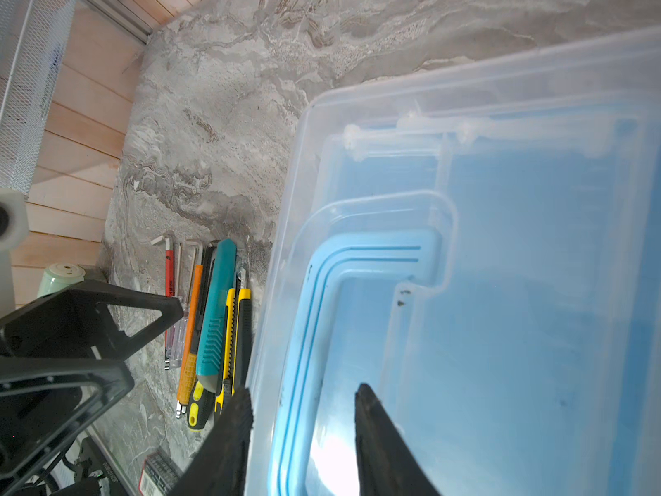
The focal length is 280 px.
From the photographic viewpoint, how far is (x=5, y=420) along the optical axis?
0.381 feet

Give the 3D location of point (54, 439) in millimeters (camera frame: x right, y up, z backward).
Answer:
(-134, -88, -121)

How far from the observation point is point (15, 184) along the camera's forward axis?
36.9cm

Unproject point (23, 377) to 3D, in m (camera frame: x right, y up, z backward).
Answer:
(-0.138, -0.055, -0.109)

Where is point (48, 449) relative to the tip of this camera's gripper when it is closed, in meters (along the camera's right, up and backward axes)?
(-0.123, -0.042, -0.025)

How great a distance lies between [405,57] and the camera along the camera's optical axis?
0.254m

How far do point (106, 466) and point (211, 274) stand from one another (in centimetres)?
34.1

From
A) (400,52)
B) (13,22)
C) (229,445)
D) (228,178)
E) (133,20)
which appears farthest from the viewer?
(133,20)

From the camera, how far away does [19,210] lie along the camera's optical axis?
14.0 centimetres

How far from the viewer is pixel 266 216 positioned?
31.0 centimetres

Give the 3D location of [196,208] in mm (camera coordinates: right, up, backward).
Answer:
(-193, 53, -375)

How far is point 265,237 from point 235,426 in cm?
24.7

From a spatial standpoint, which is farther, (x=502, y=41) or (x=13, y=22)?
(x=13, y=22)

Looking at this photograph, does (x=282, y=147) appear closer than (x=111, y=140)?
Yes

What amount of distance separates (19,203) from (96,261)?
484 mm

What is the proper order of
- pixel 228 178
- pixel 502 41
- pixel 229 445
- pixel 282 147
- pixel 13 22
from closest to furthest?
pixel 229 445 → pixel 502 41 → pixel 282 147 → pixel 228 178 → pixel 13 22

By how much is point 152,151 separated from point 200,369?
0.381 metres

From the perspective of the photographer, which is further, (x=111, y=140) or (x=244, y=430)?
(x=111, y=140)

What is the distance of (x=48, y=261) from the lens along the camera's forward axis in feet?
1.651

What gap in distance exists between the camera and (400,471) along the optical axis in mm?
63

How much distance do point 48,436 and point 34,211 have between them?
0.589 meters

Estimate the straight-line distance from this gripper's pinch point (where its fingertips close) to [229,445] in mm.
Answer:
31

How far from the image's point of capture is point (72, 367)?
11.8cm

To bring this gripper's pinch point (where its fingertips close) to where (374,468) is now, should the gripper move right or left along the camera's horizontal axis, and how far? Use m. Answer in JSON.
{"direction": "right", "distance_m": 0.024}

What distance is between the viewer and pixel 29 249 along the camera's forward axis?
478 mm

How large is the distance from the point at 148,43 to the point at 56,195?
353mm

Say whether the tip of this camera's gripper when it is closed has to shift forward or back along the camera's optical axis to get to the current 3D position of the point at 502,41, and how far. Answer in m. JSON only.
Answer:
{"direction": "forward", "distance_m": 0.125}
